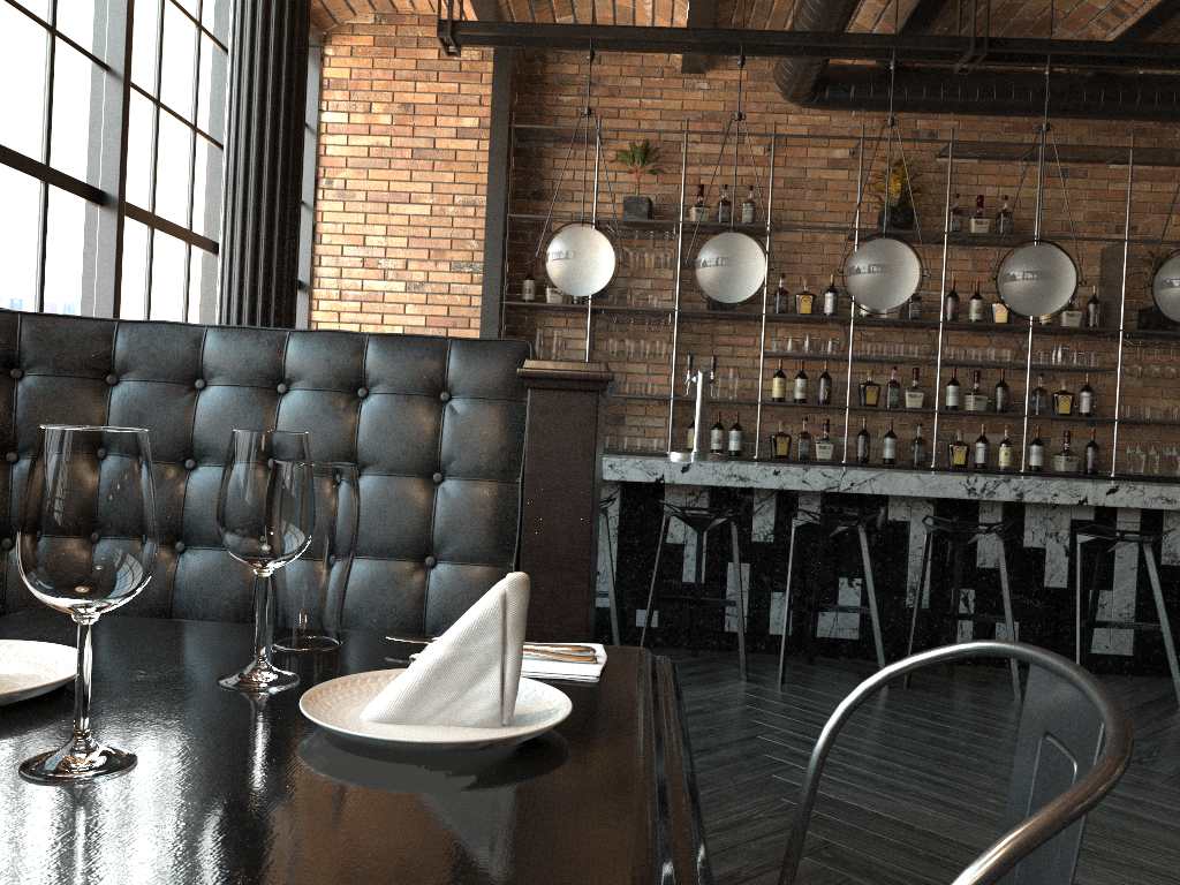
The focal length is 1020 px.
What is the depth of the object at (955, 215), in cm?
668.3
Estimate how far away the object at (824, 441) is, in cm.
672.2
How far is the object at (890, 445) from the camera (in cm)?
672.3
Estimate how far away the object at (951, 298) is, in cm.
669.2
